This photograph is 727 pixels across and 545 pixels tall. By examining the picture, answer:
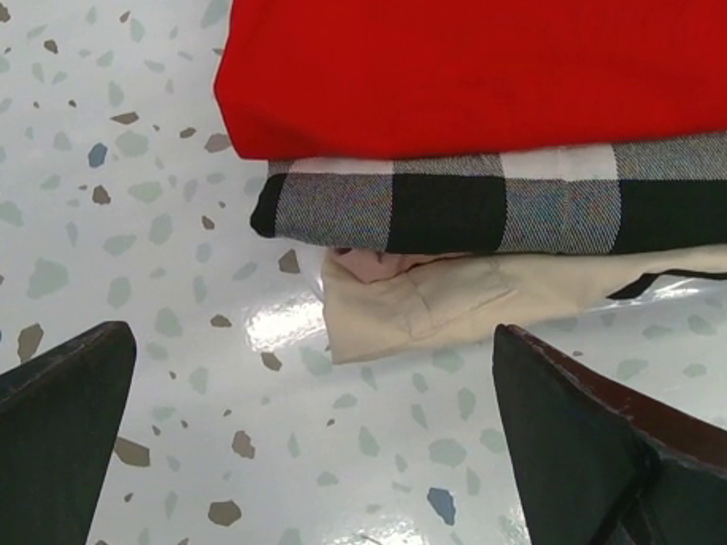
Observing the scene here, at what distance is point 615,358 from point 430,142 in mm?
194

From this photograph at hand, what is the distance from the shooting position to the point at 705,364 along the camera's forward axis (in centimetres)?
34.4

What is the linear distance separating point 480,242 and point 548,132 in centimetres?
4.6

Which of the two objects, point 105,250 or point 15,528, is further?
point 105,250

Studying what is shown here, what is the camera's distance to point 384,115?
0.745ft

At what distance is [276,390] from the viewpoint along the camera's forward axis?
36.1 centimetres

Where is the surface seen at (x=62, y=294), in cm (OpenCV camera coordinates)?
(-18.6, 1.4, 37.6)

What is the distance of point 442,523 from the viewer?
34.8 centimetres

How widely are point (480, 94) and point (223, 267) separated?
20.3 centimetres

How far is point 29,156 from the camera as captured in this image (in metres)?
0.39

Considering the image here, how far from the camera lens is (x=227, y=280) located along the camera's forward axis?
36.9 cm

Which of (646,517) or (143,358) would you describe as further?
(143,358)

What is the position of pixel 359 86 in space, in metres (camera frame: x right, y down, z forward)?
(-0.002, -0.070, 0.230)

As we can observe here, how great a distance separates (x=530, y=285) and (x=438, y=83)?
82 mm

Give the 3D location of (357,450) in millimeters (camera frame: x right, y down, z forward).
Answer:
(-4, 100, 355)

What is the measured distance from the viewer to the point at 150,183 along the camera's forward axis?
378 millimetres

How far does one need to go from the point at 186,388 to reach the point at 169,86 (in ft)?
0.62

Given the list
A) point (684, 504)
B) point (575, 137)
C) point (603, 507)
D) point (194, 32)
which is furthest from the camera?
point (194, 32)

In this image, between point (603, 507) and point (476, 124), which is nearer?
point (603, 507)

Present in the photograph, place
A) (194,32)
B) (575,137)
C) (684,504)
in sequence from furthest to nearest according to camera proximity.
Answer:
(194,32), (575,137), (684,504)

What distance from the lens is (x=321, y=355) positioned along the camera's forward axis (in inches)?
14.21

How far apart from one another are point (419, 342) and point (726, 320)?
8.39 inches

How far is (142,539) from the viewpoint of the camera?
0.36m
